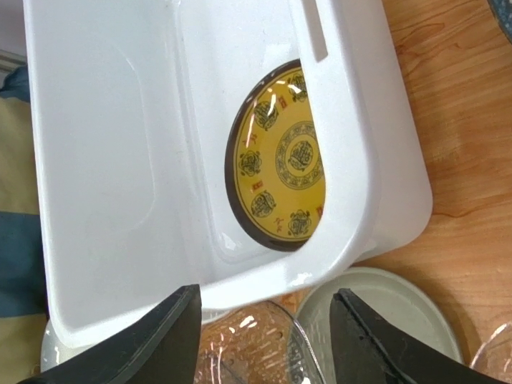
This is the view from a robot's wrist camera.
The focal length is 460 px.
What's the sideways correction so the jaws line up with the small grey plate at [383, 289] (mm)? Format: JSON Use signs: + is right.
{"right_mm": 84}
How far does the plastic bin at [151, 54] sit from the gripper fingertips (mm)? Format: JSON
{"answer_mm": 435}
What's the left-right separation from the fingertips to the yellow patterned plate at [275, 173] (mm)? Format: JSON Count right as positive.
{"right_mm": 9}
how much further forward from fingertips to the yellow patterned plate at [275, 173]
Use mm. Format: JSON
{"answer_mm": 207}
